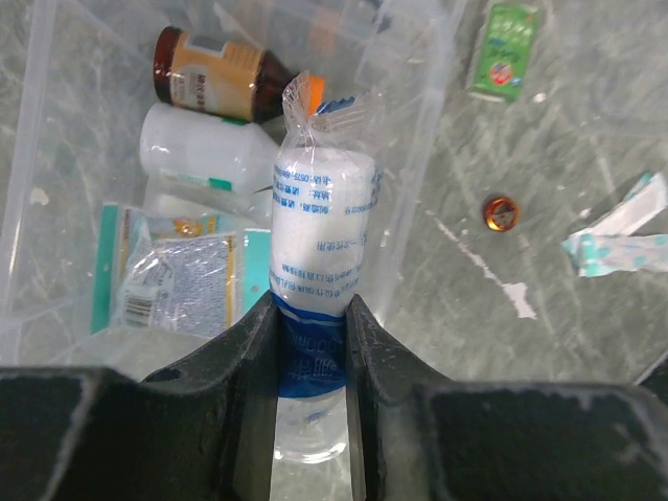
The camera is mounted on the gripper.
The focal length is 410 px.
(1) Say the depth of the spot at (130, 234). (Unit: mm) Roughly is fine.
Solution: 247
(2) Say the depth of the spot at (578, 355). (Unit: mm) Roughly is fine.
Solution: 328
(3) Say the depth of the spot at (624, 184). (Unit: mm) Roughly is fine.
Solution: 313
(4) Say the depth of the spot at (590, 23). (Unit: mm) Roughly is fine.
Solution: 295
(5) Say the depth of the spot at (170, 416). (Unit: mm) Roughly is fine.
Solution: 46
